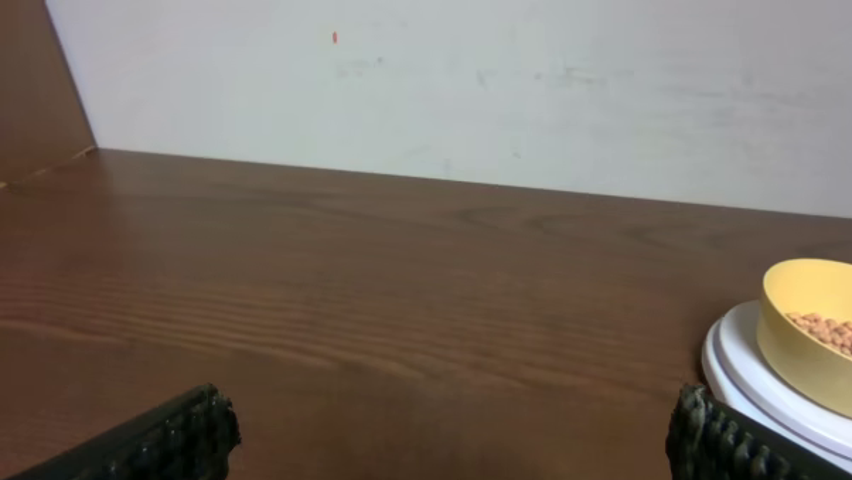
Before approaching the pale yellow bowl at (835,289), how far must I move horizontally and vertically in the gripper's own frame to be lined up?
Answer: Right 26.8 cm, then down 9.1 cm
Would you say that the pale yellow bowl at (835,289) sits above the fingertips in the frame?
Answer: Yes
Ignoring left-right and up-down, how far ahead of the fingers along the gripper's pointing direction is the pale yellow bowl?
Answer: 20.8 cm
